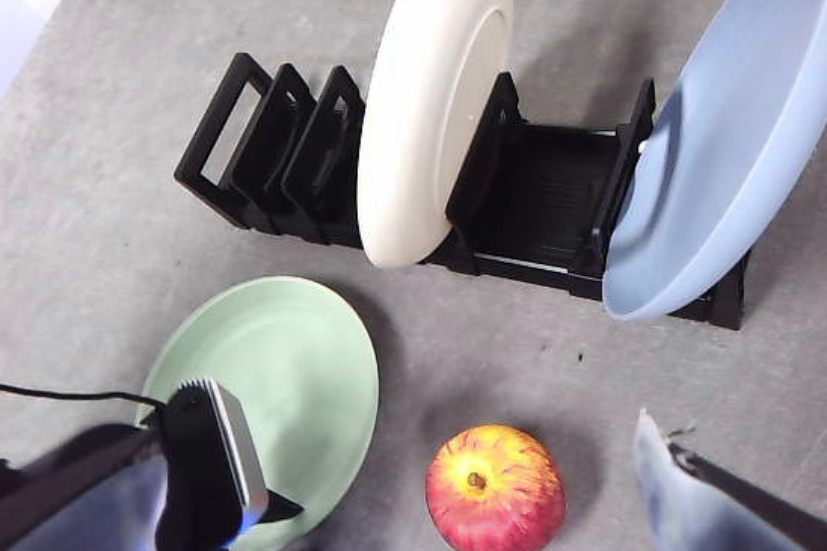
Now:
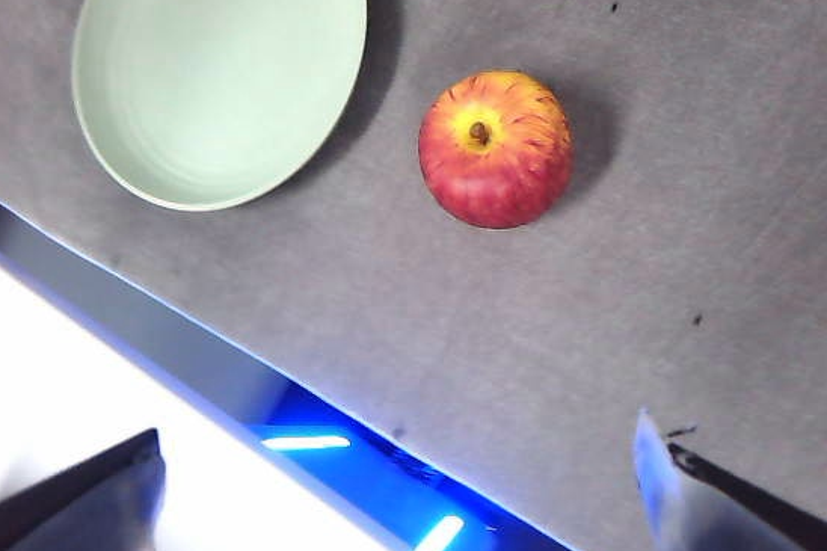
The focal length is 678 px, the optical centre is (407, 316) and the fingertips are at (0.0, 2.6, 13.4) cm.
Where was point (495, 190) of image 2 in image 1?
[495, 533]
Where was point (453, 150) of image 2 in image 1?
[455, 498]
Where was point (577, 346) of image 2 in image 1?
out of view
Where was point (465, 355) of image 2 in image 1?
out of view
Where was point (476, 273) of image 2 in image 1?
out of view
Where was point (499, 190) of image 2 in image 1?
[499, 533]
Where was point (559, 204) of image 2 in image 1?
[561, 532]
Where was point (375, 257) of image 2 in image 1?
out of view
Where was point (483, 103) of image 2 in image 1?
[476, 456]
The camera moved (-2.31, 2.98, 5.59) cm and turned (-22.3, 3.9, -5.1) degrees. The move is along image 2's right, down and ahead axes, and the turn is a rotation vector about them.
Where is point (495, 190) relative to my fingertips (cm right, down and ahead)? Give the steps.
In image 1: (495, 533)
Lens distortion: small
With the camera's turn undone = (495, 533) rotated by (22.3, -3.9, 5.1) degrees = (438, 266)
Disparity in y = 266 - 190 = 76 px
Pixels from centre = 266 - 316 = -50 px
Depth = (focal length * move down - pixels from centre * move ahead) / disparity = (678 * 2.98 - (-50) * 5.59) / 76 = (2020.44 - (-279.5)) / 76 = 2299.94 / 76 = 30.3 cm
Right of the camera = (x - centre x) * depth / focal length = (495 - 407) * 30.3 / 678 = 3.9 cm
Down from the camera = (y - centre y) * depth / focal length = (190 - 316) * 30.3 / 678 = -5.6 cm
From the fingertips = (right, down, depth) - fingertips = (3.9, -5.6, 30.3) - (0.0, 2.6, 13.4) = (3.9, -8.2, 16.9) cm
Between the fingers? no
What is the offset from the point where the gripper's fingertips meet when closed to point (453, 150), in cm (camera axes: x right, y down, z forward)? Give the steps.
In image 1: (455, 498)
Lens distortion: small
With the camera's turn undone = (455, 498) rotated by (22.3, -3.9, 5.1) degrees = (403, 231)
Disparity in y = 231 - 150 = 81 px
Pixels from centre = 231 - 316 = -85 px
Depth = (focal length * move down - pixels from centre * move ahead) / disparity = (678 * 2.98 - (-85) * 5.59) / 81 = (2020.44 - (-475.15)) / 81 = 2495.59 / 81 = 30.8 cm
Right of the camera = (x - centre x) * depth / focal length = (453 - 407) * 30.8 / 678 = 2.1 cm
Down from the camera = (y - centre y) * depth / focal length = (150 - 316) * 30.8 / 678 = -7.5 cm
From the fingertips = (right, down, depth) - fingertips = (2.1, -7.5, 30.8) - (0.0, 2.6, 13.4) = (2.1, -10.1, 17.4) cm
Between the fingers? no
